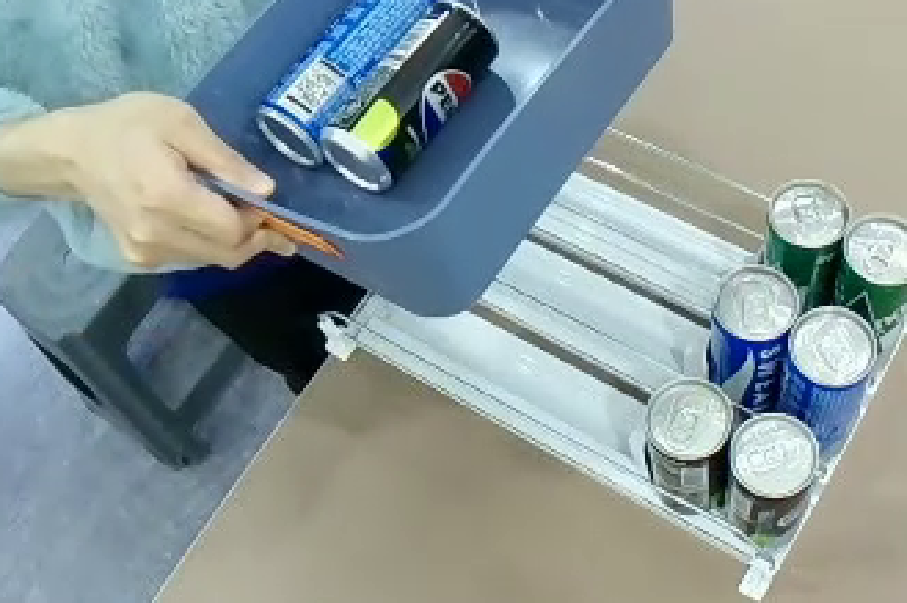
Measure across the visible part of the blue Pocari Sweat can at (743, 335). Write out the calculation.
Real size: about 4.6 cm
Opposite edges: (712, 329), (788, 345)
Size in the image = sqrt((788 - 712)^2 + (345 - 329)^2) = 78 px
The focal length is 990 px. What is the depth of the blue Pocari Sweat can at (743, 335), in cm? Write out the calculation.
Distance = focal length * real size / size in the image = 990 * 4.6 / 78 = 58.4 cm
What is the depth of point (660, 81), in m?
0.827
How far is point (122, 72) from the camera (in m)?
0.613
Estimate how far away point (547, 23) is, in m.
0.609
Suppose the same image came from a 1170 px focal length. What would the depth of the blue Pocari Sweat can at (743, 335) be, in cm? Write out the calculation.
Distance = focal length * real size / size in the image = 1170 * 4.6 / 78 = 69.0 cm
